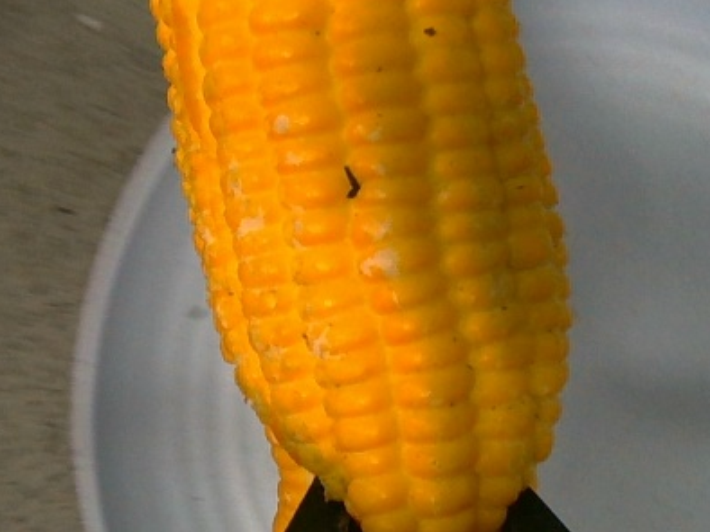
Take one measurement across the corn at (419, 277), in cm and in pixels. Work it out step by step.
Physical size ≈ 4.3 cm
Opposite edges: (217, 324), (563, 245)
Size in the image = sqrt((563 - 217)^2 + (324 - 245)^2) = 355 px
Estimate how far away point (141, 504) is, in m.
0.20
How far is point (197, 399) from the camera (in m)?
0.20
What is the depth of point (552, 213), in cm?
8.8
